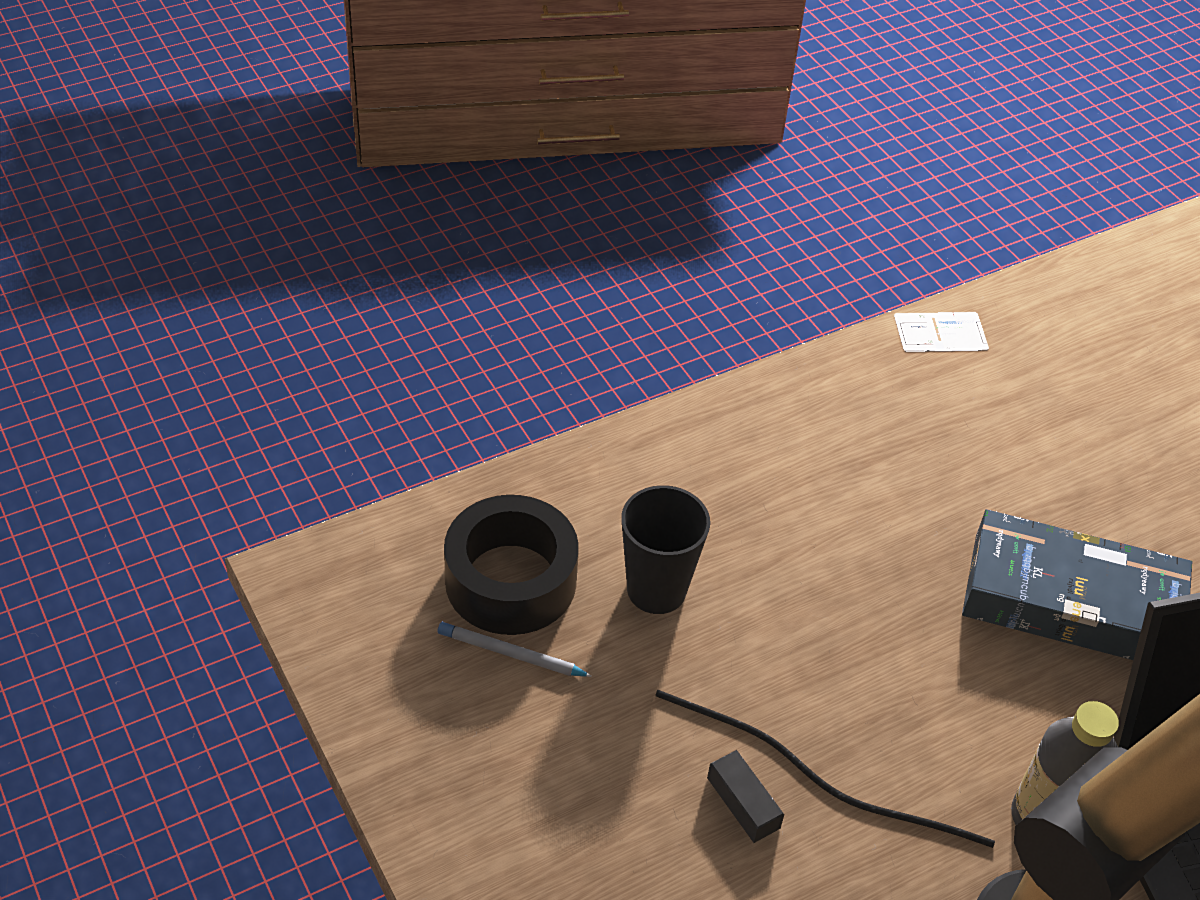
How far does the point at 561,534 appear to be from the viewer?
1379 millimetres

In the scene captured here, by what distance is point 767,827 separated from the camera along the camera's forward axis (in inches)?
48.91

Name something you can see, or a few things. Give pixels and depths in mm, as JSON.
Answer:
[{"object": "card", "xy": [941, 332], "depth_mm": 1633}]

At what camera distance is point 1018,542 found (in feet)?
4.626

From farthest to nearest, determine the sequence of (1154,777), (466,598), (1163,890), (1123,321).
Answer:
(1123,321), (466,598), (1163,890), (1154,777)

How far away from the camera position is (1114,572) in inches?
54.87

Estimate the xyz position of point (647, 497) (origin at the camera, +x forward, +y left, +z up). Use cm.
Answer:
(135.8, -3.9, -3.9)

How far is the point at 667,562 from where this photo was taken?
1.319 meters

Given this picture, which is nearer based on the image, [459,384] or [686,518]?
[686,518]

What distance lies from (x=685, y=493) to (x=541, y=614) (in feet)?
0.512

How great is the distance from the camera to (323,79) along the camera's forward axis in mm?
3120

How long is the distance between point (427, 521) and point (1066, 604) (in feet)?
1.810

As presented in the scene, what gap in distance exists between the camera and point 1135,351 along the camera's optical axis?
5.349 ft

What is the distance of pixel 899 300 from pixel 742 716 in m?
1.592

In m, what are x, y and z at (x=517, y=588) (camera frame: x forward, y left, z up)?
(1.339, 0.068, -0.113)

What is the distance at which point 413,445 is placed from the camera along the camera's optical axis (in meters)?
2.521

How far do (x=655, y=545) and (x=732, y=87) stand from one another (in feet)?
5.621

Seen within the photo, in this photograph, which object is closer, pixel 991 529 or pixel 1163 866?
pixel 1163 866
